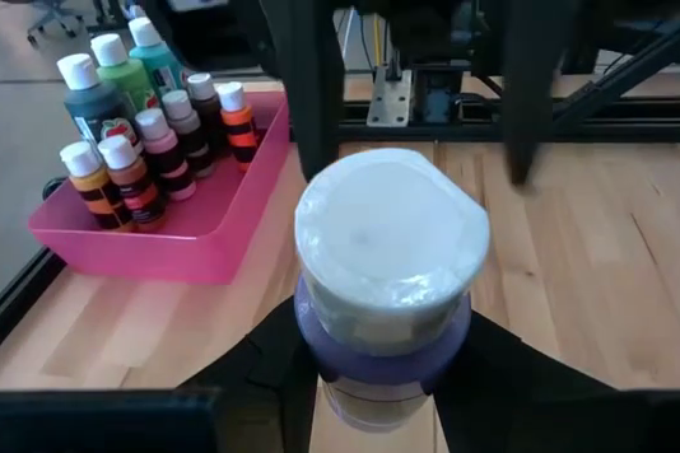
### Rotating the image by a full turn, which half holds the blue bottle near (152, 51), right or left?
Left.

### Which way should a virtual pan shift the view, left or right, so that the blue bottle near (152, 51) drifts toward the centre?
Left.

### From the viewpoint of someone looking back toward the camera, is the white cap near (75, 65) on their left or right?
Right.

